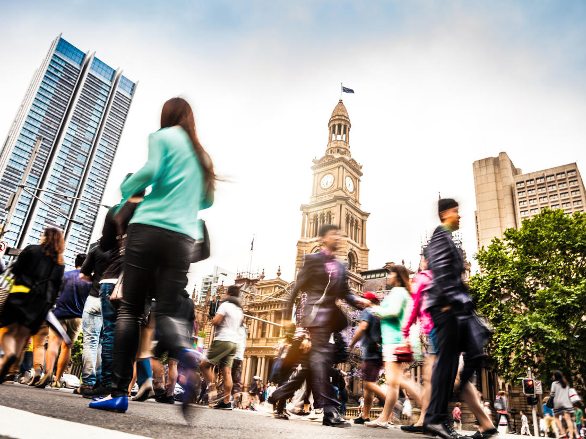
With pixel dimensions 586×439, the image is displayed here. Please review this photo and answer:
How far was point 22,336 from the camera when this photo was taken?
4887 millimetres

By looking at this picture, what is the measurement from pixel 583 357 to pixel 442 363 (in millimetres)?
21699

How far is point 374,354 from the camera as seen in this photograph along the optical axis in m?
5.74

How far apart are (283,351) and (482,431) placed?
3797 millimetres

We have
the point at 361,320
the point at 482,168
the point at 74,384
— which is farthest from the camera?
the point at 482,168

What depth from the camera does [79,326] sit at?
677 cm

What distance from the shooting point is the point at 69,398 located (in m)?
3.38

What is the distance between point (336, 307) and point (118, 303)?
86.9 inches

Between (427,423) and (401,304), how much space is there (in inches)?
81.6

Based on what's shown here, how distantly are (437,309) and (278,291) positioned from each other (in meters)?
47.9

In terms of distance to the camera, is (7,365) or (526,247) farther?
(526,247)

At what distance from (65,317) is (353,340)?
14.2 feet

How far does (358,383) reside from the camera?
4268 centimetres

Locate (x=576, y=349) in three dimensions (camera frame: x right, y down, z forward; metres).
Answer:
(13.79, 6.31, 19.64)

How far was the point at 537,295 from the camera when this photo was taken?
851 inches

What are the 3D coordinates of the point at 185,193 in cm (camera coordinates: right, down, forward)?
(-72, -17, 271)

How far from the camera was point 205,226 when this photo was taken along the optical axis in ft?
10.7

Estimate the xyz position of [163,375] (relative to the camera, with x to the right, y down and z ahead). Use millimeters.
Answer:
(-2239, 2696, 6975)

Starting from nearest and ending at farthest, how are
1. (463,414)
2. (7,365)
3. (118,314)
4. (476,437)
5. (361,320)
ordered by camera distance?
(118,314)
(476,437)
(7,365)
(361,320)
(463,414)

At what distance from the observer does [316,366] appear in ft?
13.6

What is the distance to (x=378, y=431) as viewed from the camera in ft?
13.5

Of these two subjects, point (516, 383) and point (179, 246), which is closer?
point (179, 246)
